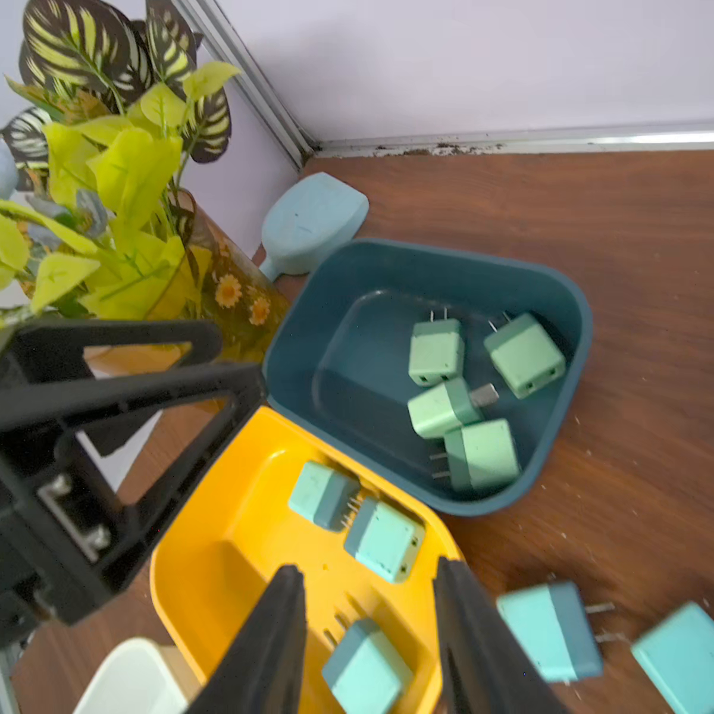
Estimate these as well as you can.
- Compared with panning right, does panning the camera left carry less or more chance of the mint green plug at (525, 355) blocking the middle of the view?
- Less
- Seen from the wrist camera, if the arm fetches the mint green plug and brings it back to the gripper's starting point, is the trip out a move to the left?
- No
